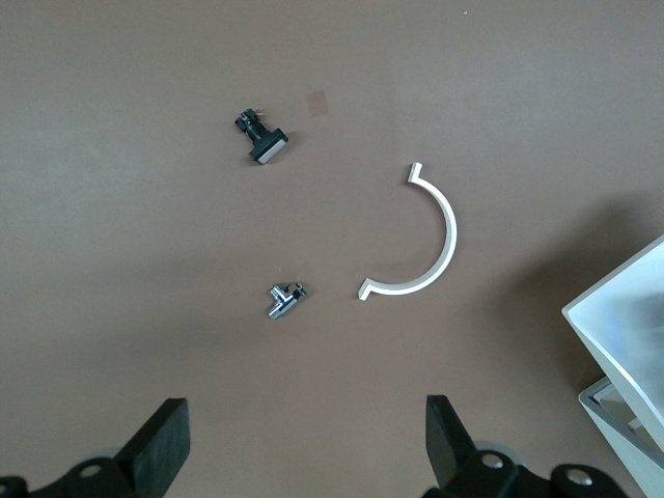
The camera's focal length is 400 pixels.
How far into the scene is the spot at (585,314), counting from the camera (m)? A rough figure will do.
0.42 m, roughly.
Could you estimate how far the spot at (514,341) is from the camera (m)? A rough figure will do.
Around 0.57 m.
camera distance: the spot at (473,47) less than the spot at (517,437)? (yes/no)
yes
